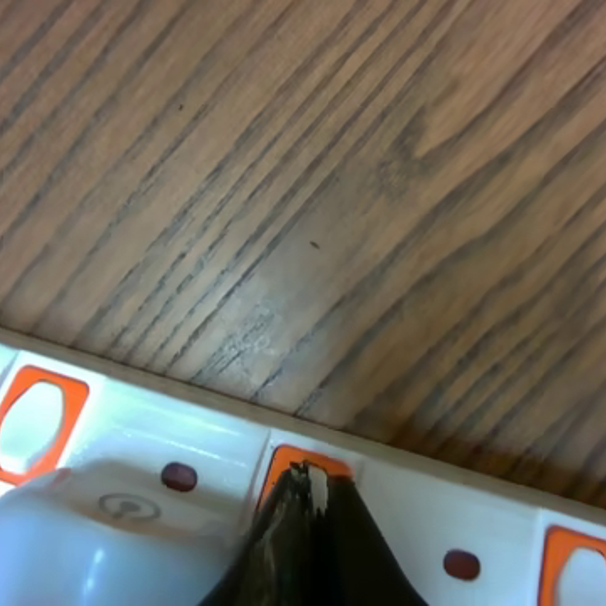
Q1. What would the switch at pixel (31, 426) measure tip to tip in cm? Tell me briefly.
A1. In real life, the switch at pixel (31, 426) is about 1.7 cm long.

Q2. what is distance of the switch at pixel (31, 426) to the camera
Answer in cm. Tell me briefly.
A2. Along the camera's viewing axis, the switch at pixel (31, 426) is 10.5 cm out.

